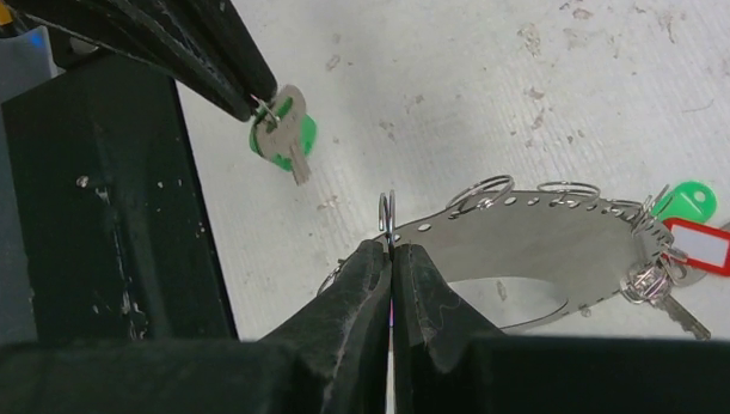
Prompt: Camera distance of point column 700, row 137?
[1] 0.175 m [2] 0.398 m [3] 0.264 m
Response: [3] 0.264 m

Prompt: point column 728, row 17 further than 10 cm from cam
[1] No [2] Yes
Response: [2] Yes

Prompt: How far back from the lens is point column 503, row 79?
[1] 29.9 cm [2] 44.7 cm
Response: [1] 29.9 cm

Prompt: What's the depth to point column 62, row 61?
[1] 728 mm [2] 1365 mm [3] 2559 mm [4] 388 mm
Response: [4] 388 mm

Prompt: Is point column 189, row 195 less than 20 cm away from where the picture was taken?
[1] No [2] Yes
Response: [1] No

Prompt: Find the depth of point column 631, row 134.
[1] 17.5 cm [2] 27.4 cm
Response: [2] 27.4 cm

